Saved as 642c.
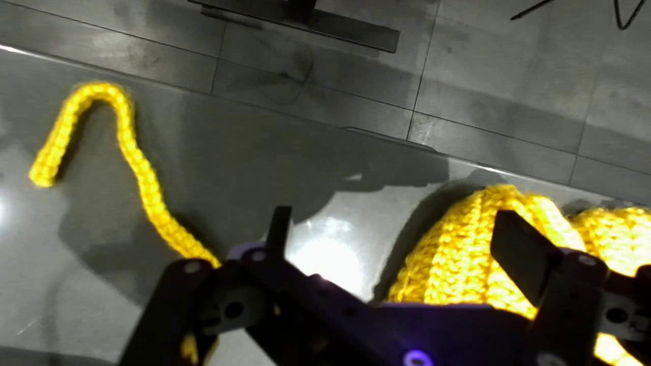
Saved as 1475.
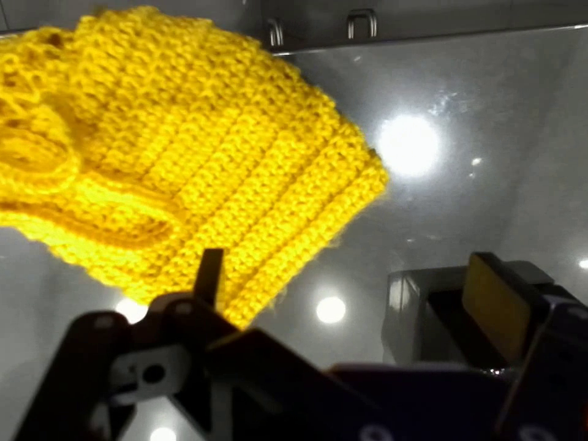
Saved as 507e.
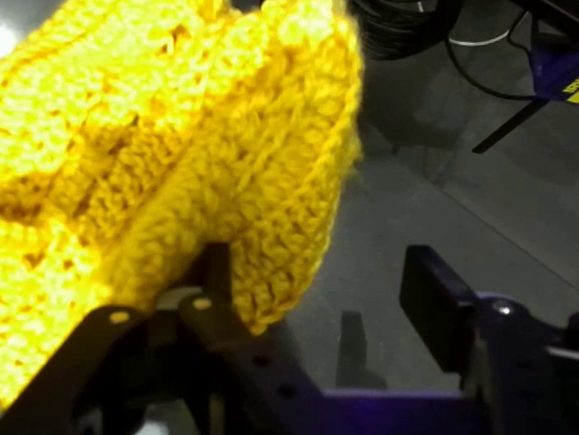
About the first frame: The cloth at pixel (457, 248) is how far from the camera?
about 189 millimeters
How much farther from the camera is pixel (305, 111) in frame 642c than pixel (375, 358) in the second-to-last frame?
789 millimeters
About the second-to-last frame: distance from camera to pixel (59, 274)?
about 288 millimeters
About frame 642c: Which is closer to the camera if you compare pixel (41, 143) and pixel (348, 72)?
pixel (41, 143)
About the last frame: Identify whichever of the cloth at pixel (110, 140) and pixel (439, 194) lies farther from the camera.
pixel (439, 194)
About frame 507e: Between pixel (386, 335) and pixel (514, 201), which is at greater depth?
pixel (514, 201)
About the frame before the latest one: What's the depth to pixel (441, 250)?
about 310 millimeters
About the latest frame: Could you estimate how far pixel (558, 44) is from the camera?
about 429 millimeters
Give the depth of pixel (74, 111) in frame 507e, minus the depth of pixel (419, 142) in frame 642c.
-1024 millimeters
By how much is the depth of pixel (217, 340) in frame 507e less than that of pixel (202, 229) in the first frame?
97 millimeters
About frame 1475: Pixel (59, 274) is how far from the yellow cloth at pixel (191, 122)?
about 146 millimeters
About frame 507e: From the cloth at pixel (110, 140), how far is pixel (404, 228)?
about 127 millimeters
